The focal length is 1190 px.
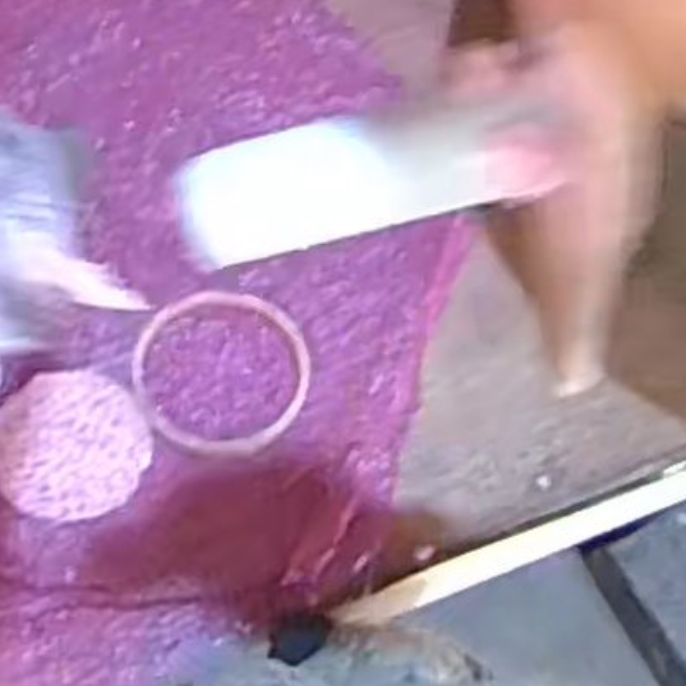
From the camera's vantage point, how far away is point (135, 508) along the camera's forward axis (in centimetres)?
57.5

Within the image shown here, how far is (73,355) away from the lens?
617 millimetres

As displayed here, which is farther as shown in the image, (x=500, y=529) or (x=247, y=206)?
(x=500, y=529)

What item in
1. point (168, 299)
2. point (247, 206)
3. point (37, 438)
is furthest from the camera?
point (168, 299)

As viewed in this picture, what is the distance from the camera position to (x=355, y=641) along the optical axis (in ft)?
1.836

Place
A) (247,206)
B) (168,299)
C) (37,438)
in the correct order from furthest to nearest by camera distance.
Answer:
1. (168,299)
2. (37,438)
3. (247,206)

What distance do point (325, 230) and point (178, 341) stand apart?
0.307 meters

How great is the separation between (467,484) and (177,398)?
0.152m

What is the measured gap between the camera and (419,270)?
25.23 inches

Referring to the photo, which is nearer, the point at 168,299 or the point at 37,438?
the point at 37,438

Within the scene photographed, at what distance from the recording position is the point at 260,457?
1.951 feet

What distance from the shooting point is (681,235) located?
2.155 ft

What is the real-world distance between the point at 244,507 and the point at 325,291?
12.3cm

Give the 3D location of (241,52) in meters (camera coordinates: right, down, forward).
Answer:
(-0.059, -0.168, 0.683)

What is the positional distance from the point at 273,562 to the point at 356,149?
0.308 meters

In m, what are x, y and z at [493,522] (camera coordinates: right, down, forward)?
(0.073, 0.089, 0.610)

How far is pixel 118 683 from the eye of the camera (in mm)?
551

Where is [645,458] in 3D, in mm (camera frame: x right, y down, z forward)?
(151, 58, 630)

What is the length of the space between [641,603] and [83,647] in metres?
1.035

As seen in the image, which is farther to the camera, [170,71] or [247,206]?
[170,71]

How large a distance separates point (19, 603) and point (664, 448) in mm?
332

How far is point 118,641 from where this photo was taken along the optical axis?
55.6 cm

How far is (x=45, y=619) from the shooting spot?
21.92 inches
